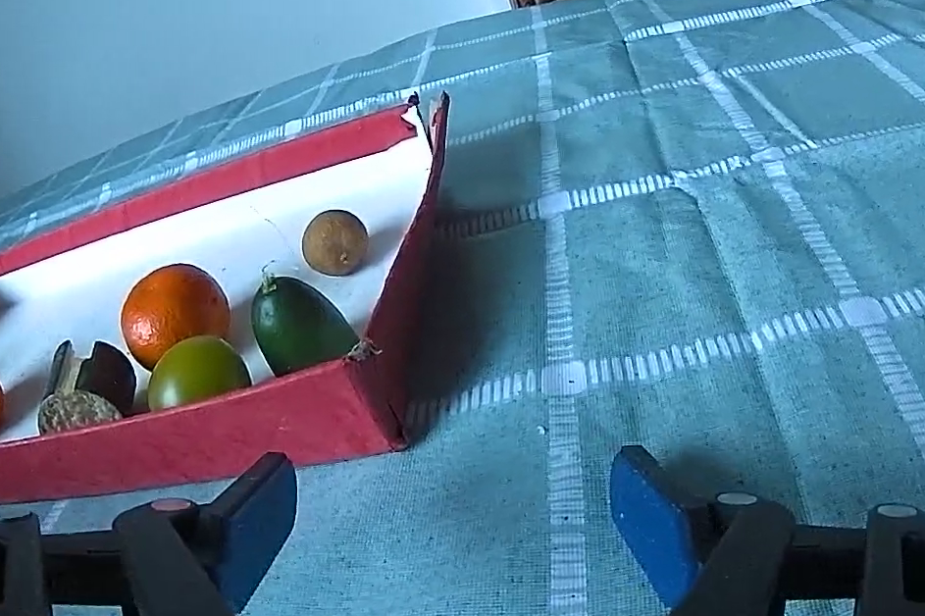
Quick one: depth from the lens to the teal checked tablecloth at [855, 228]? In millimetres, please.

Approximately 217 mm.

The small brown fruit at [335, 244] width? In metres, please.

About 0.027 m, judging by the image.

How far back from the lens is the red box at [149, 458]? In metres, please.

0.209 m from the camera.

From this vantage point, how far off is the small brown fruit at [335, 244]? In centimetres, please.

The small brown fruit at [335, 244] sits about 28.4 cm away.

